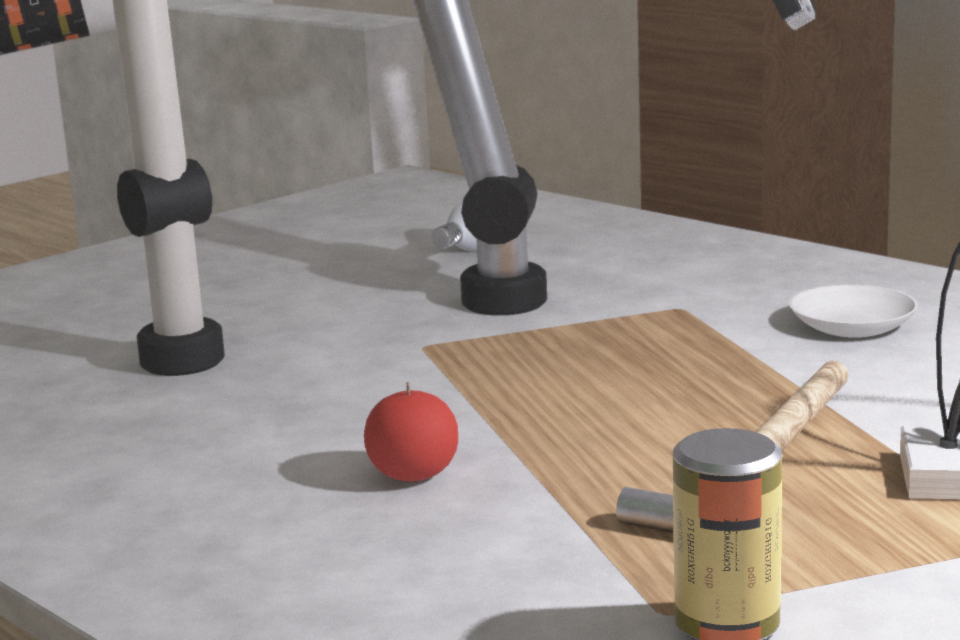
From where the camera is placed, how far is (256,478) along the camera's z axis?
1306 mm

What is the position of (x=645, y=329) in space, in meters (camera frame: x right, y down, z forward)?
(0.160, 0.009, 1.604)

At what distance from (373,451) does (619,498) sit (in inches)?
7.86

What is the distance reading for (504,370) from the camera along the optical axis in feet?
4.964

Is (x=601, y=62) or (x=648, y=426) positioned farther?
(x=601, y=62)

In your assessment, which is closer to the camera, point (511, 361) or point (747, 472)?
point (747, 472)

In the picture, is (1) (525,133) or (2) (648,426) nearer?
(2) (648,426)

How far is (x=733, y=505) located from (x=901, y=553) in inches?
8.03

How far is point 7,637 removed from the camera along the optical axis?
2.782 meters

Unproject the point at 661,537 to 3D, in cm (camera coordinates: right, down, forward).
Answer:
(12.8, 15.3, 117.2)

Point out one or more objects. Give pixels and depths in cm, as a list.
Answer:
- gear [801, 16]: 155.7 cm

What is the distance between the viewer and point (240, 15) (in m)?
2.527

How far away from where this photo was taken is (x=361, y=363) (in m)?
1.551

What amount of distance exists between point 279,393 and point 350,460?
0.582 feet

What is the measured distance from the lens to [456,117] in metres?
1.628

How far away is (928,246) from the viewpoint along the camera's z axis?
375.3cm

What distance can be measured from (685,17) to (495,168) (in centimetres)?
147.8

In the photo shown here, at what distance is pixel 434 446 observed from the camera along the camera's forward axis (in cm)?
125.5
